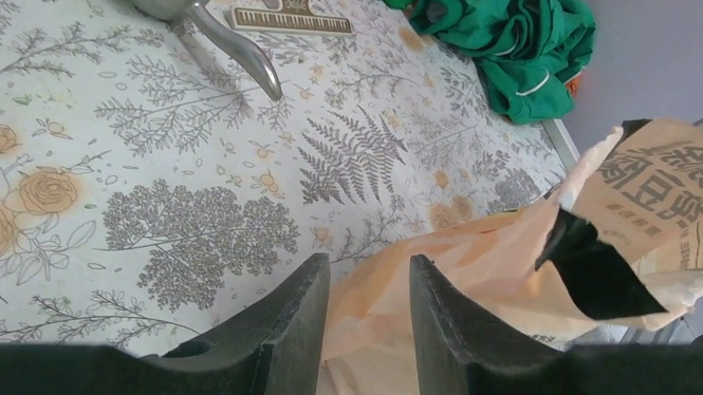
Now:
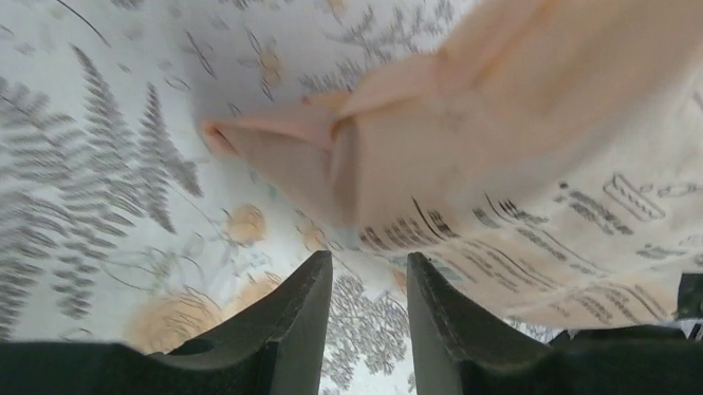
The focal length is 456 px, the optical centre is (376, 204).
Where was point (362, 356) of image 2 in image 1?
out of view
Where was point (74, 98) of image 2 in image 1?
hidden
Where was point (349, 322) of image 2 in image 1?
out of view
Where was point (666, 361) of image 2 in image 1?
on the gripper
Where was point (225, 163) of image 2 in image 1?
hidden
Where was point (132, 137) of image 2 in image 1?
hidden
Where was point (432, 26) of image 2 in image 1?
[393, 218]
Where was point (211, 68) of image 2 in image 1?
hidden
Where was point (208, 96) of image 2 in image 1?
hidden
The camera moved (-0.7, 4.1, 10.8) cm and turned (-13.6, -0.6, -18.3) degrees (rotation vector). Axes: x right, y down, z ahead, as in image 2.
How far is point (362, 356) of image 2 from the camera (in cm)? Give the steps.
Same point in image 1: out of view, so can't triangulate
Depth by eye ~ 25.2 cm
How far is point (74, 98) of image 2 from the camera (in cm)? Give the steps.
Same point in image 1: hidden, so can't triangulate
Depth by eye ~ 16.6 cm
